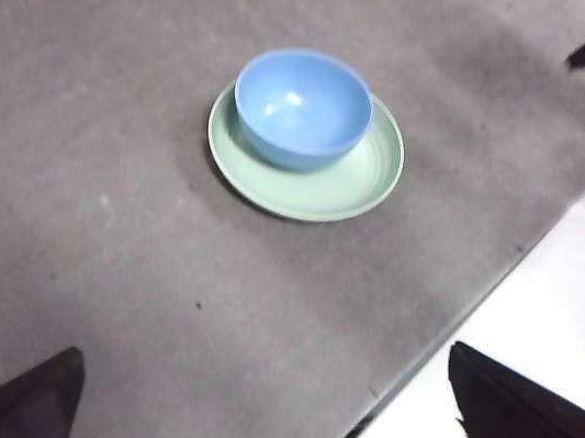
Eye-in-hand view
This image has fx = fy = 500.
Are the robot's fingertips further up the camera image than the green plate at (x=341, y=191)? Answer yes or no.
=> No.
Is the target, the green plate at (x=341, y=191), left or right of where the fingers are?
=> Right.
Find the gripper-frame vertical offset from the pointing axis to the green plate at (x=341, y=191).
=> Down 59mm.
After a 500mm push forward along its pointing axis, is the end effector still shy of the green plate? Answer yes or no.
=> No.
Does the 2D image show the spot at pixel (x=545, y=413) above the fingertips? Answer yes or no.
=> No.
